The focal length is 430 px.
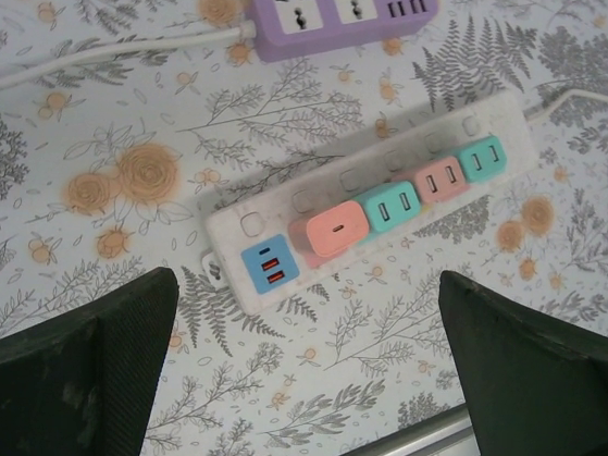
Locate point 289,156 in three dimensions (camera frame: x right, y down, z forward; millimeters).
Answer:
(-11, -58, 347)

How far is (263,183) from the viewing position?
0.339m

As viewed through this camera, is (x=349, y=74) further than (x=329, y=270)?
Yes

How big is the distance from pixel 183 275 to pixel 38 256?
0.320 ft

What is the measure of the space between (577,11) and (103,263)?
1.734 feet

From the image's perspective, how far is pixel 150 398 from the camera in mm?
126

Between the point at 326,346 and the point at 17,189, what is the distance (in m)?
0.255

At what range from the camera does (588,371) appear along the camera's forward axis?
2.76 inches

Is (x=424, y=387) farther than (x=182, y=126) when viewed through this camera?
Yes

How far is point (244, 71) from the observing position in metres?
0.337

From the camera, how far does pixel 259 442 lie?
33.1 cm

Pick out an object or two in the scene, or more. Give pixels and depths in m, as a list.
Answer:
- purple power strip [345, 0]: 0.333 m
- white power strip [395, 161]: 0.341 m
- pink plug [334, 229]: 0.280 m
- blue USB plug [269, 270]: 0.306 m
- teal plug [392, 204]: 0.289 m

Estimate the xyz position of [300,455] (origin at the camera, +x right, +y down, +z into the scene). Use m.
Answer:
(-0.003, 0.182, 0.341)

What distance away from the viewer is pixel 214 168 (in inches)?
12.90

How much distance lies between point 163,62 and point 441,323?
319 mm

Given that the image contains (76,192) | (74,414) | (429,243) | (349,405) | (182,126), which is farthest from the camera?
(429,243)

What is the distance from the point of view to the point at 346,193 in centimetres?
32.7

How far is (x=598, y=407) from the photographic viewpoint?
0.068m
